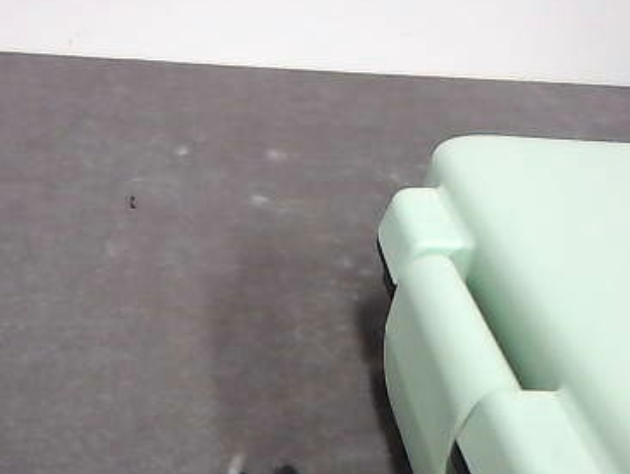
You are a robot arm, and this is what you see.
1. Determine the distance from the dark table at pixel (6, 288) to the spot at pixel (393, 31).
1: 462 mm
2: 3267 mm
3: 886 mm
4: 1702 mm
1: 462 mm
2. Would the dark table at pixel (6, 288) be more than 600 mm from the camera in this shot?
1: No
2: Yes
1: No
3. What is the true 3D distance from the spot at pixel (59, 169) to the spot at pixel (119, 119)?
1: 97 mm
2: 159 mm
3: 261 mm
1: 97 mm
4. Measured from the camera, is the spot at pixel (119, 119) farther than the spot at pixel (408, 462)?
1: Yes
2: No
1: Yes
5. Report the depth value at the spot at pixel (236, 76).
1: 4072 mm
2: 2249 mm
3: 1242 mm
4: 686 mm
4: 686 mm
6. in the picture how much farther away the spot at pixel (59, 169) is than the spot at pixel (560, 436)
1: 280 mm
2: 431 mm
1: 280 mm
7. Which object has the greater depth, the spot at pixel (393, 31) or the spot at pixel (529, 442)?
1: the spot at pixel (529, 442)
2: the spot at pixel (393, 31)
2: the spot at pixel (393, 31)
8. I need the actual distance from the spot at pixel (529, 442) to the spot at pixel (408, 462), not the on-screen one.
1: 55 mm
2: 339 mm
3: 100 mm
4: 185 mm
3: 100 mm
